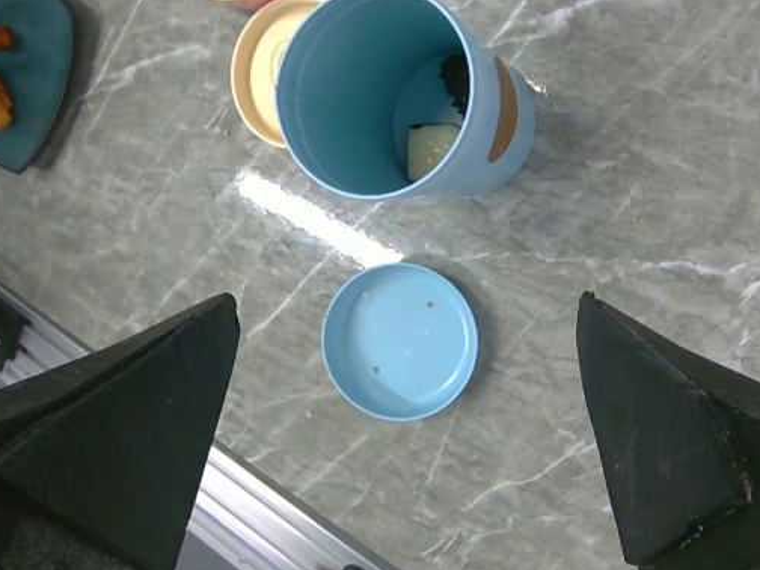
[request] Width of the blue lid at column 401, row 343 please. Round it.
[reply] My estimate is 11 cm.
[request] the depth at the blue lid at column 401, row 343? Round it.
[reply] Somewhere near 44 cm.
